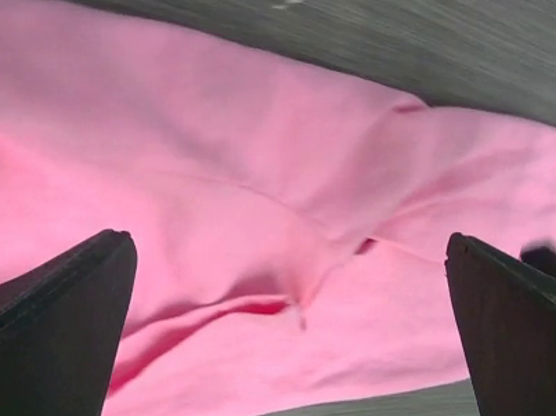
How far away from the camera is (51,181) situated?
0.747 ft

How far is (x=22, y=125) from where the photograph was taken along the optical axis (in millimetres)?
217

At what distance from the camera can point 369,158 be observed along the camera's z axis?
0.300 m

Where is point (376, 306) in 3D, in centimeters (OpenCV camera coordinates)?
(6.4, 6.3, 35.4)

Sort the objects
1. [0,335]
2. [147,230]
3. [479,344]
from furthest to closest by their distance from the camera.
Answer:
[147,230], [479,344], [0,335]

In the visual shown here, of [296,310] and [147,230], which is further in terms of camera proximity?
[296,310]

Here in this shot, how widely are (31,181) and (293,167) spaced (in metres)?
0.128

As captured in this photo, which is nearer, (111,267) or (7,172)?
(111,267)

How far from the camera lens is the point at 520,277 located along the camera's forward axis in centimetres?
10.4

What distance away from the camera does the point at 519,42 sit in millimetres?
332

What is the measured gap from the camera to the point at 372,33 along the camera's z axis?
0.285 metres

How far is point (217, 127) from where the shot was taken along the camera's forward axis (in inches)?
10.41

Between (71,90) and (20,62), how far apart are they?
0.070ft

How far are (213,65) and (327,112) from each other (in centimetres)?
6.1

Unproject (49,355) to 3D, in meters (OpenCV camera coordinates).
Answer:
(-0.041, 0.027, 0.101)

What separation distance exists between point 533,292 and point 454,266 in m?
0.045

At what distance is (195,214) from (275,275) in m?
0.064

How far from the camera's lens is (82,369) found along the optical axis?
0.383ft

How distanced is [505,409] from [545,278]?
0.093 ft

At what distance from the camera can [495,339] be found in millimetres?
113

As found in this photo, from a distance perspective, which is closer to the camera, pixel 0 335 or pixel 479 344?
pixel 0 335

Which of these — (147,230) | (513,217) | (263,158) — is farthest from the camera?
(513,217)

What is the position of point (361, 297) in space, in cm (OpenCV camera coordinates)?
(5.3, 5.6, 34.5)
